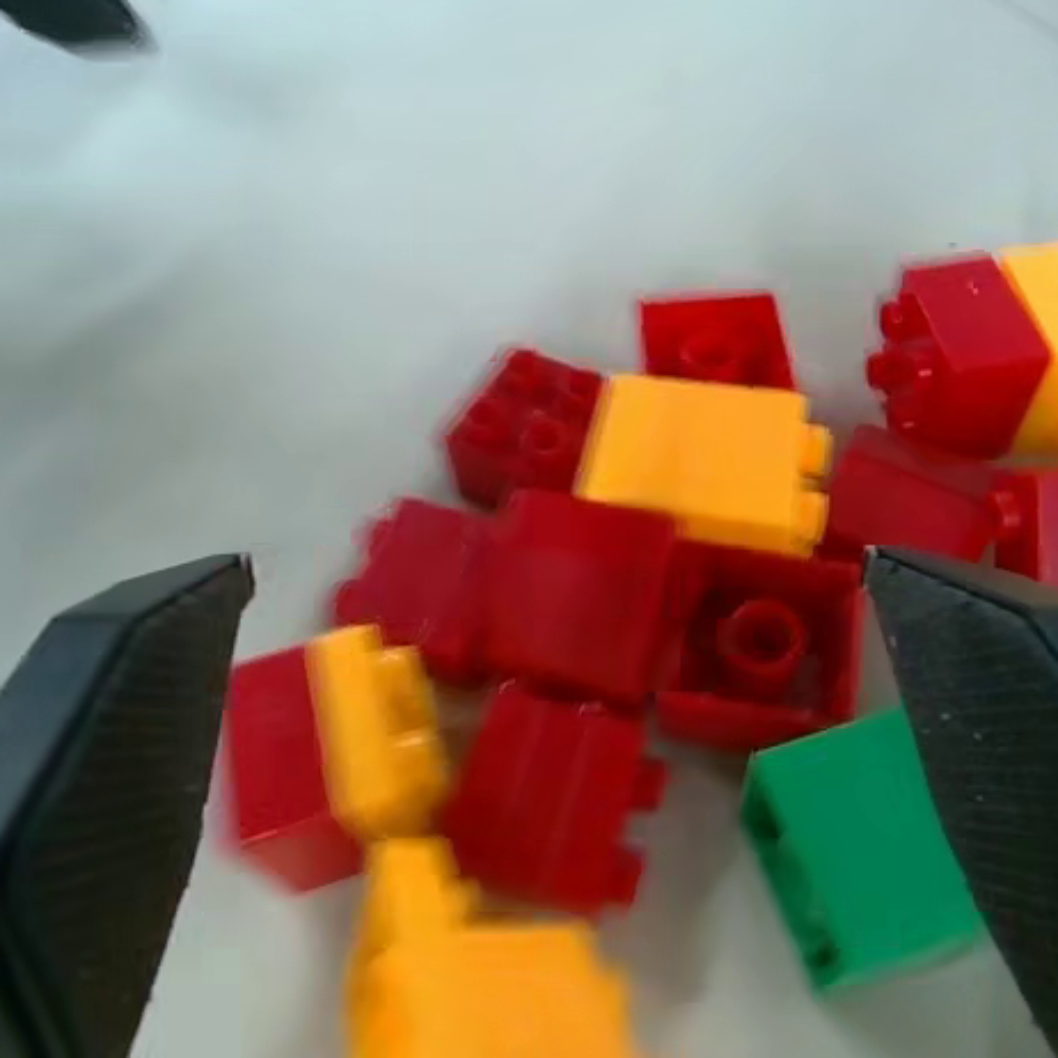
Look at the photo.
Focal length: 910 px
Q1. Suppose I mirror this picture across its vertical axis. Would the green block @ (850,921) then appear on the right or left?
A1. left

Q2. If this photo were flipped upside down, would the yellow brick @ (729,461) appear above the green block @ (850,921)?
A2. no

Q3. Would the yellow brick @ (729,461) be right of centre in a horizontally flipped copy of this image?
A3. no

